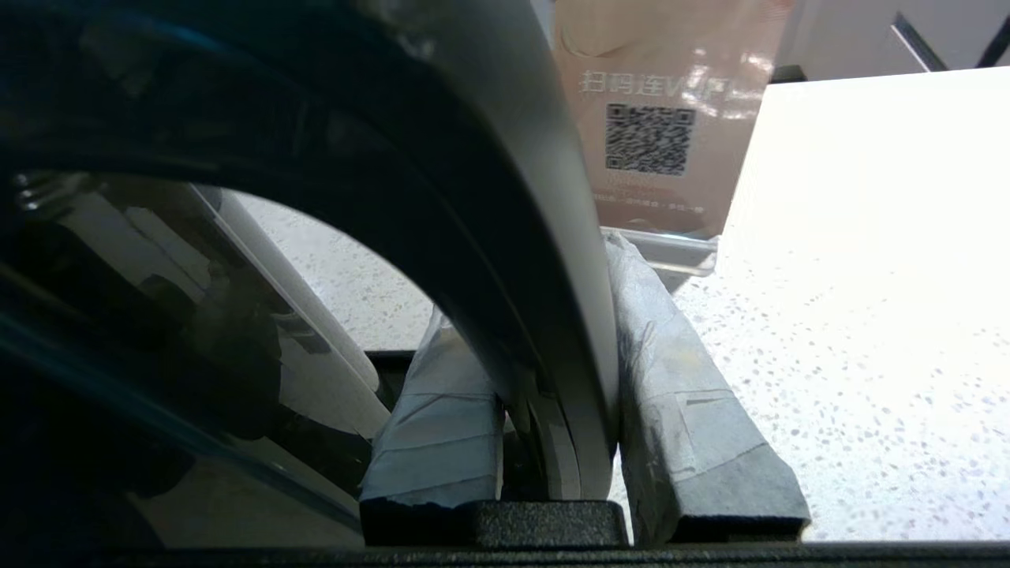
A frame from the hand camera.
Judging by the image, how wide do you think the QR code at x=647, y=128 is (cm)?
4
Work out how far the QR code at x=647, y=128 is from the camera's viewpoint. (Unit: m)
0.27
